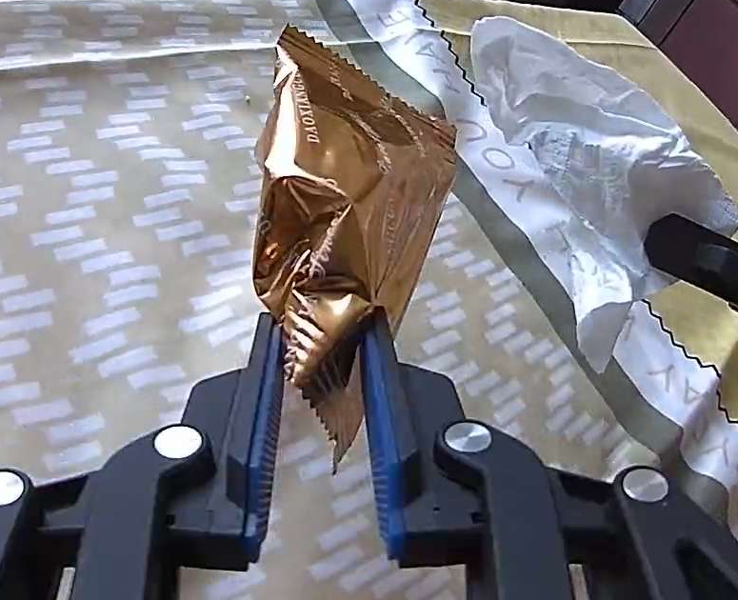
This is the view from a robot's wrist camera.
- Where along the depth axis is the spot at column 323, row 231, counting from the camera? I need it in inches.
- 4.5 inches
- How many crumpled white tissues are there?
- One
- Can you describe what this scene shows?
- A black gripper with blue pads is at a shiny copper-coloured wrapper above a patterned tablecloth. To the right, a crumpled white tissue is next to a dark gripper-like tip. The cloth has a border with printed letters and a zigzag line.
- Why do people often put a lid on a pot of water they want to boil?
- A lid keeps heat in, so the water boils sooner.
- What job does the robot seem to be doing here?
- Picking up litter from a table
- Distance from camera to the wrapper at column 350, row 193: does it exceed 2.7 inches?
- yes
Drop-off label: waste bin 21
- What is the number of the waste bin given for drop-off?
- The waste bin number is 21.
